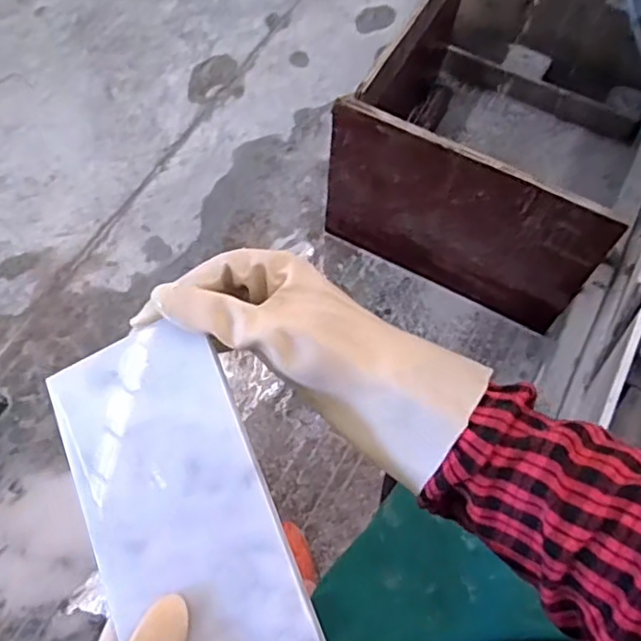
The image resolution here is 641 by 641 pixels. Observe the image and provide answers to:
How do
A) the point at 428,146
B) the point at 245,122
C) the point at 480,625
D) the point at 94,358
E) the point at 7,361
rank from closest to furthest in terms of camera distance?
the point at 94,358 → the point at 480,625 → the point at 428,146 → the point at 7,361 → the point at 245,122

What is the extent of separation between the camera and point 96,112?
5.533ft

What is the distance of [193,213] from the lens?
153.5cm

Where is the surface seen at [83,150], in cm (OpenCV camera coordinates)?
(-61.4, -43.5, 162.1)

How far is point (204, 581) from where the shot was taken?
1.024 ft

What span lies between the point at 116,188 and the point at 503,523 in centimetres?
144.9

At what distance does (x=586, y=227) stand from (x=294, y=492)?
28.25 inches

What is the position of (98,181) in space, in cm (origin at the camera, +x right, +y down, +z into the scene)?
(-55.7, -34.3, 156.5)

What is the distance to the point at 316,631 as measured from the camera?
0.291 metres

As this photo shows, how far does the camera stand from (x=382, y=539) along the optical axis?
2.052ft

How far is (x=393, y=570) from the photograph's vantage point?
589 mm

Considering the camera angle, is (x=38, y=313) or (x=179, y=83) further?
(x=179, y=83)

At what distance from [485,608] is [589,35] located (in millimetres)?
1592

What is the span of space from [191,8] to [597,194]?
128.9 cm

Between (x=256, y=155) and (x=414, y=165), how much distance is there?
0.543 meters

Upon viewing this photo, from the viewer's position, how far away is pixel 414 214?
131.5 centimetres

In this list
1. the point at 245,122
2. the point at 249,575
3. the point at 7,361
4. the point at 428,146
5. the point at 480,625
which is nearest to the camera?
the point at 249,575

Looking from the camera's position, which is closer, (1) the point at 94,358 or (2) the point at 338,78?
(1) the point at 94,358

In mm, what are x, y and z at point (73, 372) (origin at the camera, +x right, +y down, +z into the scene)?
(-144, 31, 359)

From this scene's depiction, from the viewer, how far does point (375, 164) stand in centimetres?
125.0

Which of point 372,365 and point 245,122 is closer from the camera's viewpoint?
point 372,365

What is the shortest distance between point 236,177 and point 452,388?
1.340 metres

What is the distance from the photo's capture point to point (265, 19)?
6.190 feet
